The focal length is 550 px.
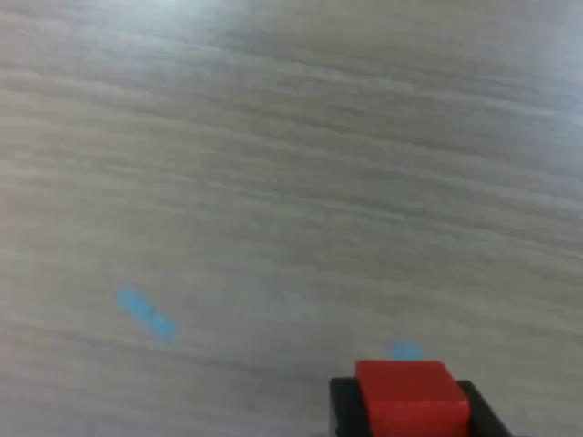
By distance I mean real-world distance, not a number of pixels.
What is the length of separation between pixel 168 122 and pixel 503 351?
138 millimetres

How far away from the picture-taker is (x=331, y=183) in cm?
18.4

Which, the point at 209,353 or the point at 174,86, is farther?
the point at 209,353

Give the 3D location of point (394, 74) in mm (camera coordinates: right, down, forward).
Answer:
(33, -46, 175)

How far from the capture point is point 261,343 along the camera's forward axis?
19.8 cm

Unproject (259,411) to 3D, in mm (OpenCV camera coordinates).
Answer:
(-11, 70, 204)

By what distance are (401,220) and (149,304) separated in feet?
0.300

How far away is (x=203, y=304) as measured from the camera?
0.639 ft

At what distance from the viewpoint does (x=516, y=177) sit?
182 mm

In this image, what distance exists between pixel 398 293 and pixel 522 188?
0.053m

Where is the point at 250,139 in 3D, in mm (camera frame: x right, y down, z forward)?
(-13, -26, 181)

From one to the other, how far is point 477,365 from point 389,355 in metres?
0.031

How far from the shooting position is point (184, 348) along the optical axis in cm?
19.9

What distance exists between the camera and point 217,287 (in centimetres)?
19.3

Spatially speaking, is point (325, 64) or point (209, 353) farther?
point (209, 353)

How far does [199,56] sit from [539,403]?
0.550ft

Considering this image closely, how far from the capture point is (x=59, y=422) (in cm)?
20.7

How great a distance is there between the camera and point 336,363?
199 mm

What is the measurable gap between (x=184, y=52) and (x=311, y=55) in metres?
0.040

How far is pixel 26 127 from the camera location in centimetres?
18.2
